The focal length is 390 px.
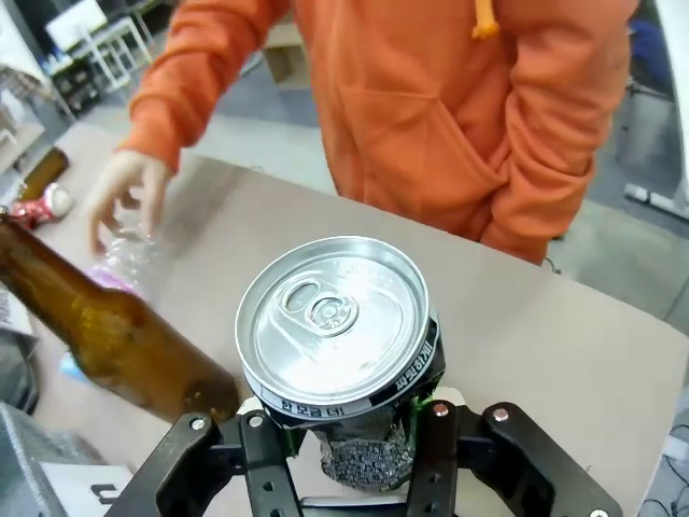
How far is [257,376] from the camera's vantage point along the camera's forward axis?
0.10 metres

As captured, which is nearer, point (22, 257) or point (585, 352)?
point (22, 257)

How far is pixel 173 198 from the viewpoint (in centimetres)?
43.3

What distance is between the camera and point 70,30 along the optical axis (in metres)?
3.04

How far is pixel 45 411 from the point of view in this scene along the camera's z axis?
29.0 centimetres

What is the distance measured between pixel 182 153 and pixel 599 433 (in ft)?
1.81

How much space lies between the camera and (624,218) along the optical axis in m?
1.27

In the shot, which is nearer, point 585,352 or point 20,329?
point 585,352

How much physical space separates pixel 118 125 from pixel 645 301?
3.82 m

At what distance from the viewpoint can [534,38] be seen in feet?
0.78

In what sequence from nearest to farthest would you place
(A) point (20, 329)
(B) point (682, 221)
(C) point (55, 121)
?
(A) point (20, 329) → (B) point (682, 221) → (C) point (55, 121)

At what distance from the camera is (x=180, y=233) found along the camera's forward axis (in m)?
0.39

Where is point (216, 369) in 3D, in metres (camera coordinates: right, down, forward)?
(-0.083, 0.066, 0.238)

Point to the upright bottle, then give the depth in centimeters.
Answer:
(109, 335), 15.9 centimeters

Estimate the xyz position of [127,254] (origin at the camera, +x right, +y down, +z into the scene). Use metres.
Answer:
(-0.244, -0.014, 0.390)

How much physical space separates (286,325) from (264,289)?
0.048 ft

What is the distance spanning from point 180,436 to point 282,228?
0.27m

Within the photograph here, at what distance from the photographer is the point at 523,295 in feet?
0.83

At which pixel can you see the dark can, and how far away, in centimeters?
(335, 324), 10.8 centimeters
